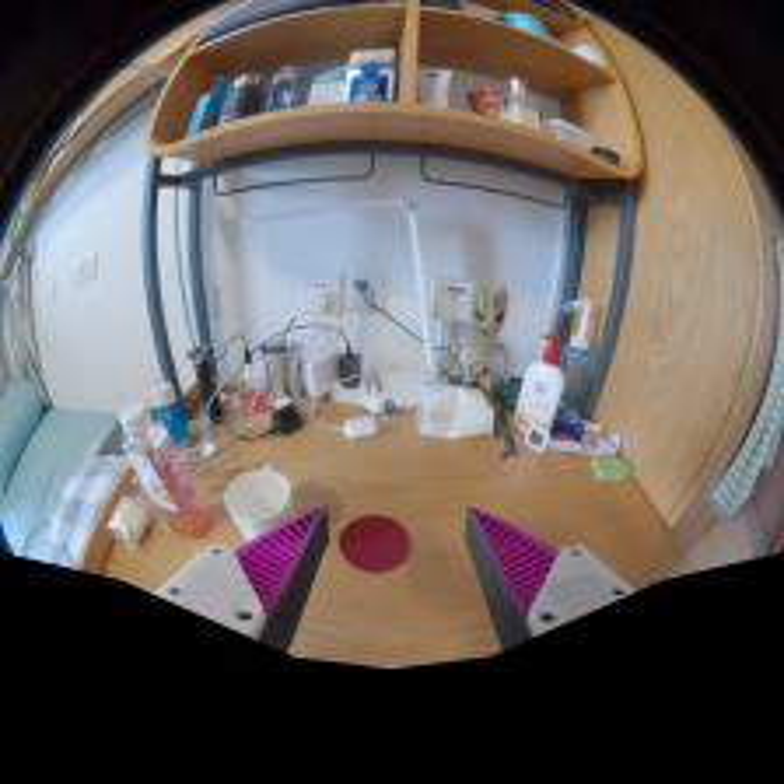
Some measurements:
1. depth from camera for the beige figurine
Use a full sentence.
From the viewpoint of this photo, the beige figurine is 57.9 cm away.
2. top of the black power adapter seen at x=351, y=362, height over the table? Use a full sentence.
The top of the black power adapter seen at x=351, y=362 is 9.4 cm above the table.
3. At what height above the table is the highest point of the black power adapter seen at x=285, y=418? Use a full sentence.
Measured up from the table, the highest point of the black power adapter seen at x=285, y=418 is at 4.6 cm.
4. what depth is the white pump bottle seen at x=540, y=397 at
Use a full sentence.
The white pump bottle seen at x=540, y=397 has a depth from the camera of 49.4 cm.
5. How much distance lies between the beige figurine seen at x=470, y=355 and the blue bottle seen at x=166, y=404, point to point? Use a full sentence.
Measured point to point, the beige figurine seen at x=470, y=355 and the blue bottle seen at x=166, y=404 are 56.1 cm apart.
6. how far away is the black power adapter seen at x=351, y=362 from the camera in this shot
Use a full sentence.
Seen from the camera, the black power adapter seen at x=351, y=362 lies at a depth of 58.5 cm.
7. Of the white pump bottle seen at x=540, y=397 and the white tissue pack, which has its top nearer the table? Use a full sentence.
The one that's less tall is the white tissue pack.
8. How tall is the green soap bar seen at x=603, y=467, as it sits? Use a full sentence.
In this pose, the height of the green soap bar seen at x=603, y=467 is 2.0 cm.
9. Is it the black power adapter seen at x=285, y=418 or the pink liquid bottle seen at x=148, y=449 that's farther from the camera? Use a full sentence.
Of the black power adapter seen at x=285, y=418 and the pink liquid bottle seen at x=148, y=449, the one farther from the camera is the black power adapter.
